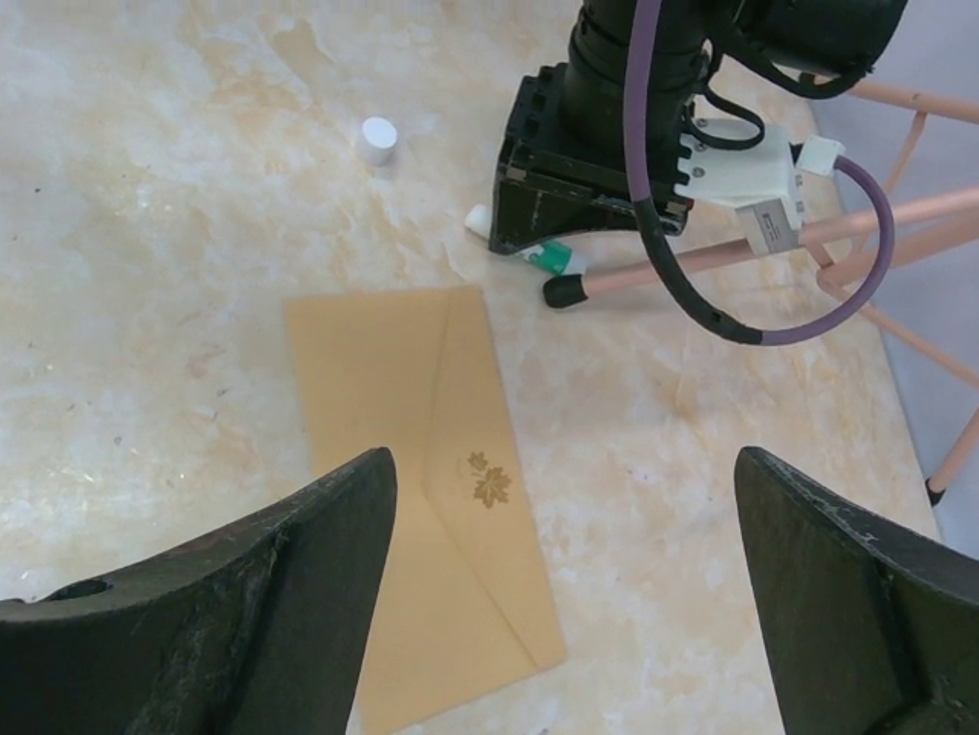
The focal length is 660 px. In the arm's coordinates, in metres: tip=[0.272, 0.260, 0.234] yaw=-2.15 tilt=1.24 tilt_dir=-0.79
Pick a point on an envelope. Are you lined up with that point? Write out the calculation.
Envelope: pixel (390, 351)
Spot straight below the gripper: (339, 530)
Error right in the picture ≈ 0.016 m
Error up in the picture ≈ 0.095 m
Picture right, in the arm's axes = (cos(yaw), sin(yaw)) = (cos(-2.15), sin(-2.15)) = (-0.547, -0.837)
Picture up, in the arm's axes = (-sin(yaw), cos(yaw)) = (0.837, -0.547)
Move = error right × picture right + error up × picture up = 0.016 × (-0.547, -0.837) + 0.095 × (0.837, -0.547) = (0.071, -0.065) m
New position = tip + move = (0.272, 0.260) + (0.071, -0.065) = (0.343, 0.195) m
Distance to move = √(0.071² + (-0.065)²) = 0.096 m
Lined up (within 0.02 m)? 0.096 ≥ 0.02, so no
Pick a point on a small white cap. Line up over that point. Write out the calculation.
Small white cap: pixel (378, 133)
Spot straight below the gripper: (339, 530)
Error right in the picture ≈ -0.009 m (measured in the arm's xy plane; from this camera angle, the point appears right of the landing spot)
Error up in the picture ≈ 0.213 m
Picture right, in the arm's axes = (cos(yaw), sin(yaw)) = (cos(-2.15), sin(-2.15)) = (-0.547, -0.837)
Picture up, in the arm's axes = (-sin(yaw), cos(yaw)) = (0.837, -0.547)
Move = error right × picture right + error up × picture up = -0.009 × (-0.547, -0.837) + 0.213 × (0.837, -0.547) = (0.183, -0.109) m
New position = tip + move = (0.272, 0.260) + (0.183, -0.109) = (0.455, 0.151) m
Distance to move = √(0.183² + (-0.109)²) = 0.213 m
Already lined up (within 0.02 m)? 0.213 ≥ 0.02, so no
